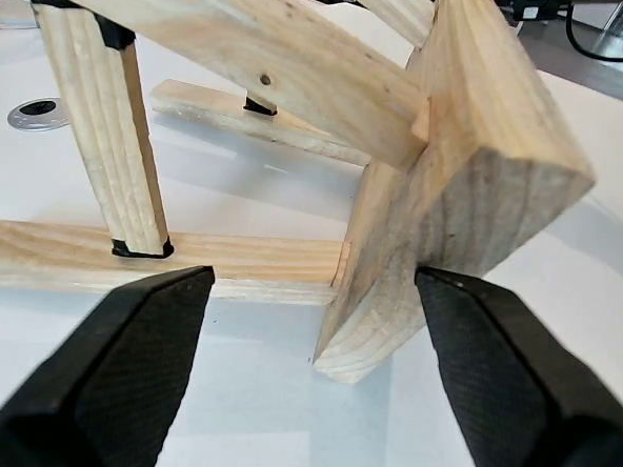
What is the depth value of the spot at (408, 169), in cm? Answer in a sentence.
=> The range from the camera to the spot at (408, 169) is 9.9 centimeters.
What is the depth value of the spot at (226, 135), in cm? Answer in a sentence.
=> The range from the camera to the spot at (226, 135) is 30.3 centimeters.
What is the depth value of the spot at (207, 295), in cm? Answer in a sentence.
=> The range from the camera to the spot at (207, 295) is 9.7 centimeters.
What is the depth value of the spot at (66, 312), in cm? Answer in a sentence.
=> The range from the camera to the spot at (66, 312) is 16.5 centimeters.
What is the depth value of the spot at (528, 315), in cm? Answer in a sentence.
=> The range from the camera to the spot at (528, 315) is 6.3 centimeters.
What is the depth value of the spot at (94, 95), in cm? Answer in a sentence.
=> The range from the camera to the spot at (94, 95) is 11.8 centimeters.
